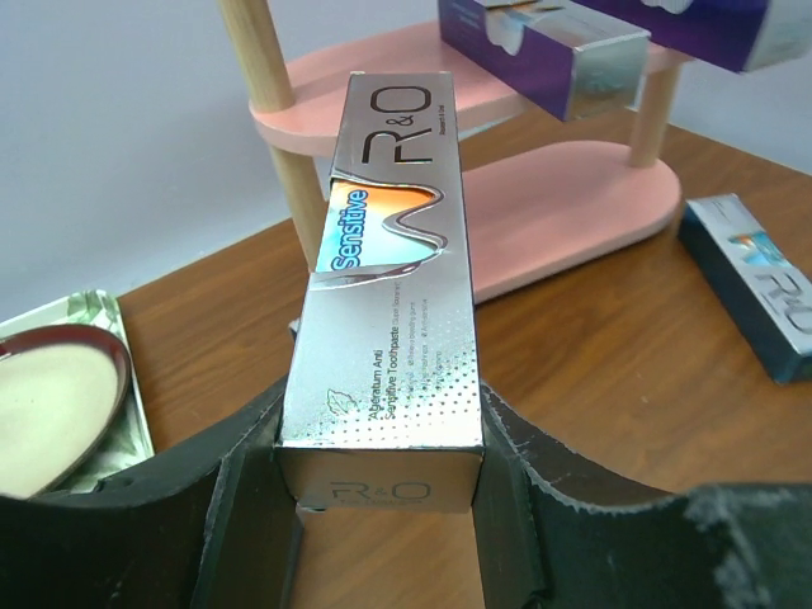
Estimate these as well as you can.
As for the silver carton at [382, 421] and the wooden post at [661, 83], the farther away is the wooden post.
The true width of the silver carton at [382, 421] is 2 inches.
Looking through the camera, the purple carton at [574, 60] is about 10 inches away.
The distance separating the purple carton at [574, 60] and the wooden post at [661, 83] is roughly 11 inches.
